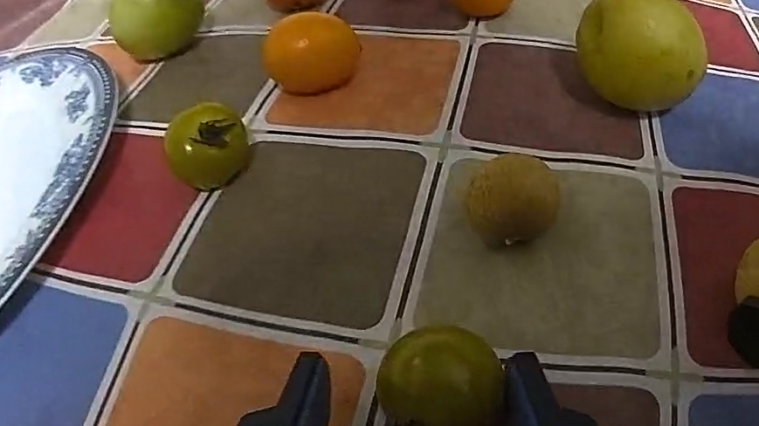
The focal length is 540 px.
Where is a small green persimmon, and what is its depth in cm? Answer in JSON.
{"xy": [206, 155], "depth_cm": 16.4}
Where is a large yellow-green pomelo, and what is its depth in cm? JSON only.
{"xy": [641, 46], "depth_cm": 16.5}
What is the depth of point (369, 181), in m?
0.177
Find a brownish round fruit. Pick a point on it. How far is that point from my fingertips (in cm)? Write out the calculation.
Where the fingertips would meet: pixel (414, 370), depth: about 13.1 cm
Brownish round fruit: pixel (511, 198), depth: about 14.5 cm
Forward = object depth - fingertip depth = 14.5 - 13.1 = 1.4 cm
Right of the fingertips: about 2.6 cm
Down from the fingertips: about -4.3 cm
Straight-line distance = sqrt(forward^2 + right^2 + down^2) = sqrt(1.4^2 + 2.6^2 + (-4.3)^2) = 5.2 cm
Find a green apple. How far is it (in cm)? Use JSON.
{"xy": [156, 11], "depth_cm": 21.4}
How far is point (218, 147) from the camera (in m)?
0.166
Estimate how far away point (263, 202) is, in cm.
17.4
